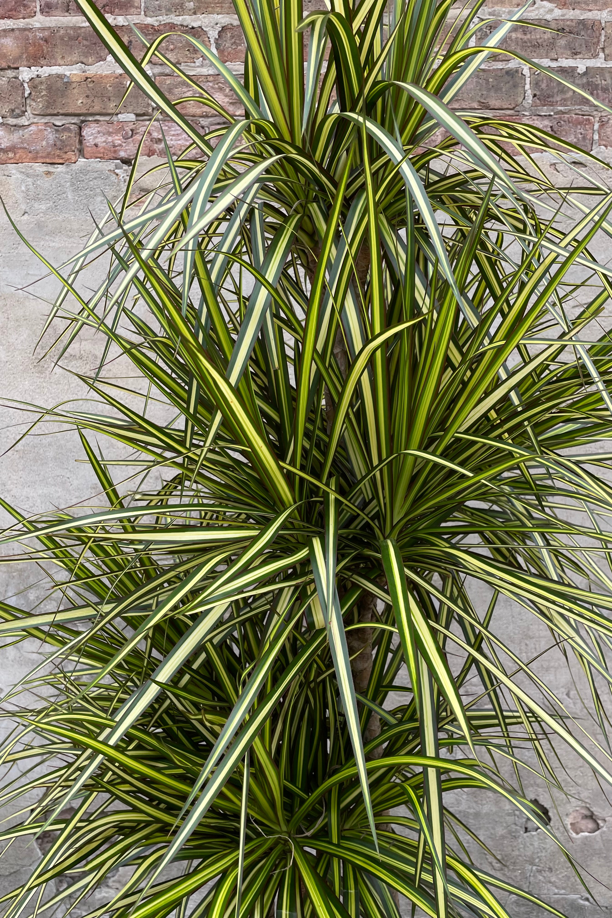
> If I'm looking through this camera, how far away is the weathered brick seen at (84, 95)? Measure in meters. No need to be exact.
1.7 metres
> what depth is the spot at (39, 382) at
Measure in meters. No need to be exact.
1.8 metres
> please estimate depth for the spot at (23, 264)
Measure in meters. No need to be exact.
1.8 metres
